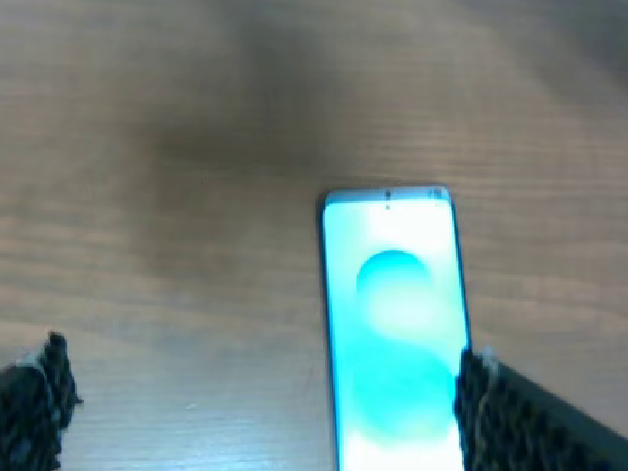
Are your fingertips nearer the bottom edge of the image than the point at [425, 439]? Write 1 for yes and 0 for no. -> 0
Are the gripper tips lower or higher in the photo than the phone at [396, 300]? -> lower
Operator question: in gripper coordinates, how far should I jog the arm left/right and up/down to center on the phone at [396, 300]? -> 6.1 cm right, then 5.9 cm down
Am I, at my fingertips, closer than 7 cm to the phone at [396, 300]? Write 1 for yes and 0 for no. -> 0
